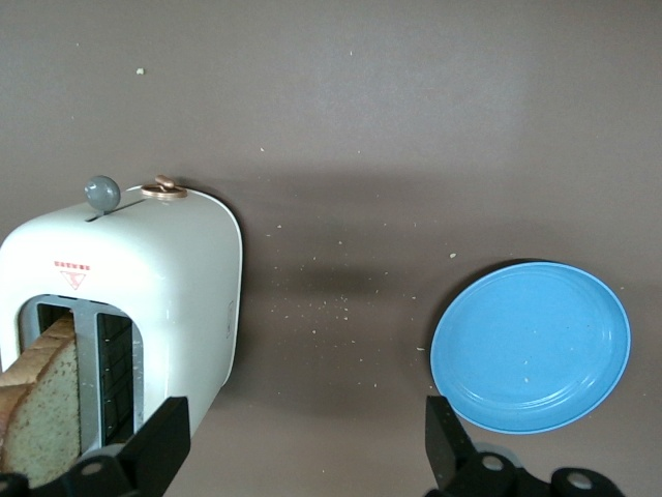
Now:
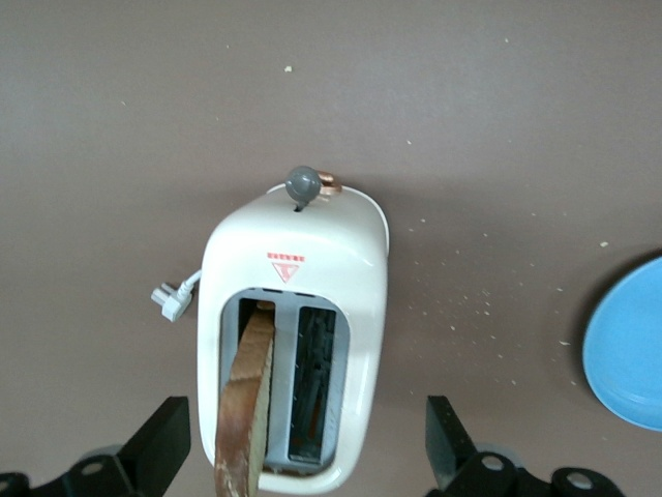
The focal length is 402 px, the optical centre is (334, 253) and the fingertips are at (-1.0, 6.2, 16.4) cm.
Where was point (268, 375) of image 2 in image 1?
[68, 379]
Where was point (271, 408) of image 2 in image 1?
[81, 410]
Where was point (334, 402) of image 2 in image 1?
[139, 405]
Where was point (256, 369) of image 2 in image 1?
[29, 375]
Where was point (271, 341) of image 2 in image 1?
[70, 346]
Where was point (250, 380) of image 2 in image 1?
[19, 387]
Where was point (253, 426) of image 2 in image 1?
[18, 429]
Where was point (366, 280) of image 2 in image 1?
[155, 291]
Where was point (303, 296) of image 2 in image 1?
[97, 304]
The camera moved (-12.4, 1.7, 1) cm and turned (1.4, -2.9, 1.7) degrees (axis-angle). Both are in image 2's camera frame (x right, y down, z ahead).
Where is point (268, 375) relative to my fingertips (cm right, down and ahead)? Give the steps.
Same point in image 1: (68, 379)
Lens distortion: small
With the camera's turn undone = (68, 379) rotated by (-1.4, 2.9, -1.7) degrees = (98, 393)
Parallax in x = 98 − 268 = -170 px
Pixels from centre = 98 − 334 = -236 px
Depth = (focal length × move right − pixels from centre × move ahead) ÷ parallax = (402 × (-12.4) − (-236) × 1) ÷ (-170) = (-4984.8 − (-236)) ÷ (-170) = -4748.8 ÷ (-170) = 27.9 cm
Right of the camera = (x − centre x) × depth ÷ focal length = (268 − 334) × 27.9 ÷ 402 = -4.6 cm
Down from the camera = (y − centre y) × depth ÷ focal length = (375 − 253) × 27.9 ÷ 402 = 8.5 cm
From the fingertips = (right, down, depth) − fingertips = (-4.6, 8.5, 27.9) − (-1.0, 6.2, 16.4) = (-3.6, 2.3, 11.5) cm
Is that point where the fingertips would close? no
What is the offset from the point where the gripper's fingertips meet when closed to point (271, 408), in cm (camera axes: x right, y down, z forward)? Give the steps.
Same point in image 1: (81, 410)
Lens distortion: small
With the camera's turn undone = (81, 410) rotated by (-1.4, 2.9, -1.7) degrees = (111, 424)
Parallax in x = 111 − 271 = -160 px
Pixels from centre = 111 − 334 = -223 px
Depth = (focal length × move right − pixels from centre × move ahead) ÷ parallax = (402 × (-12.4) − (-223) × 1) ÷ (-160) = (-4984.8 − (-223)) ÷ (-160) = -4761.8 ÷ (-160) = 29.8 cm
Right of the camera = (x − centre x) × depth ÷ focal length = (271 − 334) × 29.8 ÷ 402 = -4.7 cm
Down from the camera = (y − centre y) × depth ÷ focal length = (408 − 253) × 29.8 ÷ 402 = 11.5 cm
From the fingertips = (right, down, depth) − fingertips = (-4.7, 11.5, 29.8) − (-1.0, 6.2, 16.4) = (-3.7, 5.3, 13.4) cm
Is that point where the fingertips would close? no
